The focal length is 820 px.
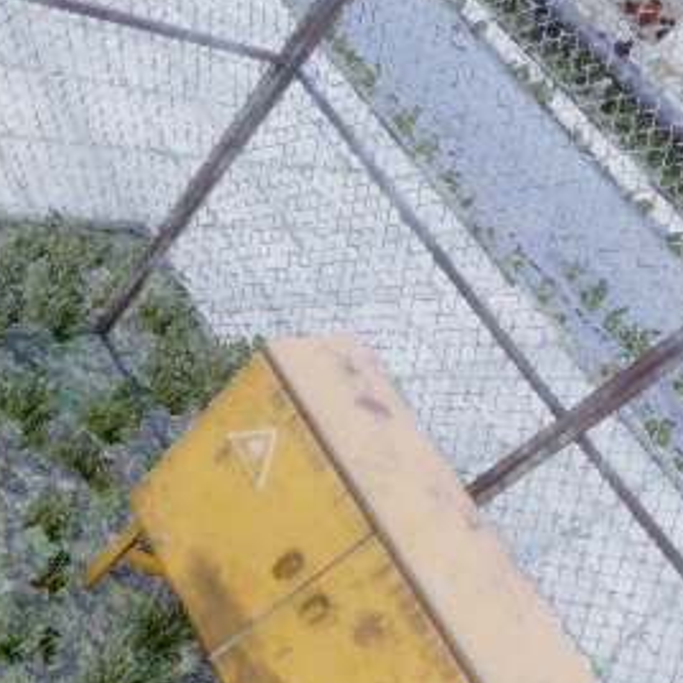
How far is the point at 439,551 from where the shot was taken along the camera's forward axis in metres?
3.22

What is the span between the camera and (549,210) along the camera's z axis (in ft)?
49.1

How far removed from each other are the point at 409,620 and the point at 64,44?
721 centimetres

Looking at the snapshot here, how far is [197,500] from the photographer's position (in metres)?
3.73

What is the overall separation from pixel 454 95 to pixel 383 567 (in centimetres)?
1428

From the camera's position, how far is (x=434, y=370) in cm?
858

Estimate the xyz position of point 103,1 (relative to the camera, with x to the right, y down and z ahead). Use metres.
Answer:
(-2.83, -3.97, 9.34)

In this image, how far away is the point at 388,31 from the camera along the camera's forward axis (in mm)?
16218

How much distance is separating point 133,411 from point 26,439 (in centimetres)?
69

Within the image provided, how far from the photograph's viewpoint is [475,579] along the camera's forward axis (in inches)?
128

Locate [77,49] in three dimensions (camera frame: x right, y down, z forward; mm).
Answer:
(-2770, -3020, 8239)

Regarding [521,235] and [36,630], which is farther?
[521,235]

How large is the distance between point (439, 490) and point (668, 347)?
3.59ft

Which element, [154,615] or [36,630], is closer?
[36,630]

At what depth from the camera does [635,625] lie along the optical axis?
785cm

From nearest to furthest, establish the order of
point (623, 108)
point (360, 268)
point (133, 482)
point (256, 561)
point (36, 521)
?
point (256, 561) < point (36, 521) < point (133, 482) < point (360, 268) < point (623, 108)

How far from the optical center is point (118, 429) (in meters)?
5.12

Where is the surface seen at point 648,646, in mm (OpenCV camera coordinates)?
(2740, 2786, 7764)

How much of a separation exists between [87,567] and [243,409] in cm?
176

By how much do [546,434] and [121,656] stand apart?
241 centimetres

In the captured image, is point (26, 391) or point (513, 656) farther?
point (26, 391)

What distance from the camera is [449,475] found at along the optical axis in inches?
142

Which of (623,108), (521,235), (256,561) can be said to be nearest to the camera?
(256,561)
